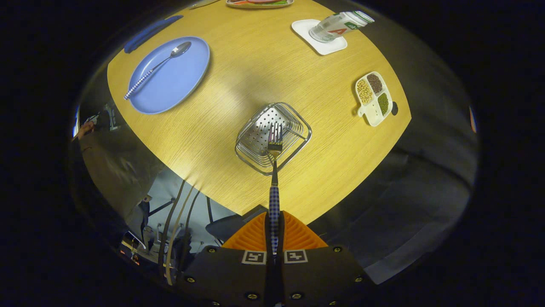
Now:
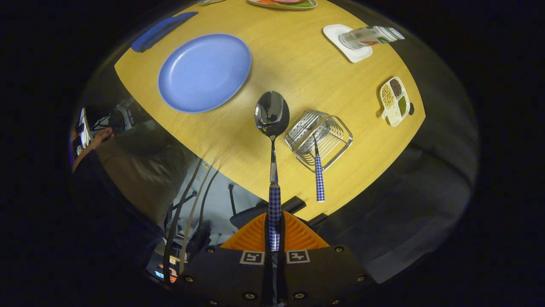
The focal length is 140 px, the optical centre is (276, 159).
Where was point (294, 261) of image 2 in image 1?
on the gripper
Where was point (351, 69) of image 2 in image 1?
[321, 62]
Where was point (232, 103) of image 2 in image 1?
[186, 102]
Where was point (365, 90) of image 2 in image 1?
[337, 84]
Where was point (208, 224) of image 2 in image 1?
[189, 231]
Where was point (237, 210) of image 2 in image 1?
[214, 218]
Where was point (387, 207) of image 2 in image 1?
[372, 216]
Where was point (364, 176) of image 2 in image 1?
[342, 183]
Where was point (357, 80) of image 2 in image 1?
[328, 74]
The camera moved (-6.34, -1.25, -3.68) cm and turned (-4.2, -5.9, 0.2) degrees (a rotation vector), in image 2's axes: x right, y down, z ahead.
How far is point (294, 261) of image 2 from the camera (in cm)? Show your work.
In image 1: it moves with the camera, so can't triangulate
Estimated depth ≈ 5.6 cm
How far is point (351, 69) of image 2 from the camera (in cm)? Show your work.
In image 1: (321, 62)
Lens distortion: too large to triangulate
Estimated depth ≈ 23.6 cm
